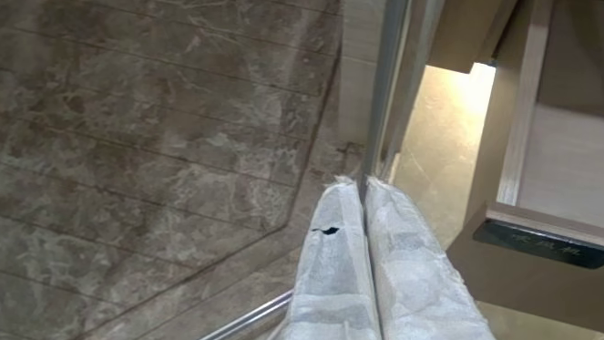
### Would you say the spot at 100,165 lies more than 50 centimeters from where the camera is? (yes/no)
yes

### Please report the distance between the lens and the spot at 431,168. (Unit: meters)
0.905

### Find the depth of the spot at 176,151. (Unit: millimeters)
922

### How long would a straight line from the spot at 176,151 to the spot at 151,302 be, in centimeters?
24.0

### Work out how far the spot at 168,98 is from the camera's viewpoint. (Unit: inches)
38.0

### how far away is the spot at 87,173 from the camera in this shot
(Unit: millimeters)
901

